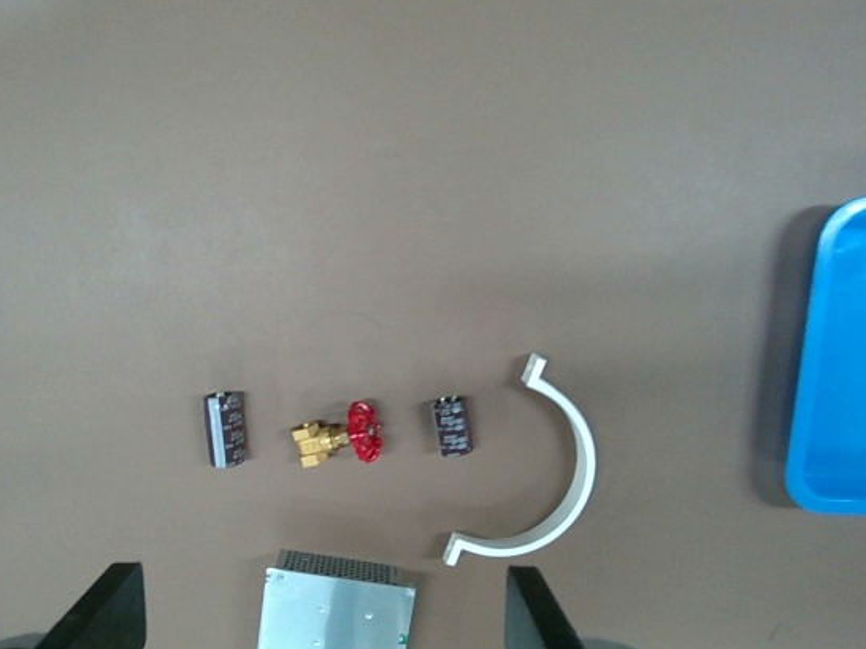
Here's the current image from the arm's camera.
**Question:** What advance is still needed to bring the fingertips level with the silver box at (335, 621)?
**Answer:** around 35.5 centimeters

**Question:** What advance is still needed to bring the fingertips level with the valve at (318, 438)?
**Answer:** around 35.8 centimeters

**Question:** What advance is still needed to bring the fingertips level with the capacitor at (222, 407)?
**Answer:** around 35.4 centimeters

**Question:** Quick one: lateral offset from the jaws to the valve at (318, 438)?
**Answer:** 2.9 centimeters left

**Question:** to reach the capacitor at (222, 407) do the jaws go right? Yes or no?
**Answer:** no

**Question:** What is the up/down distance the TCP must travel in the tool frame to align with the silver box at (335, 621)?
**Answer:** 19.1 centimeters down

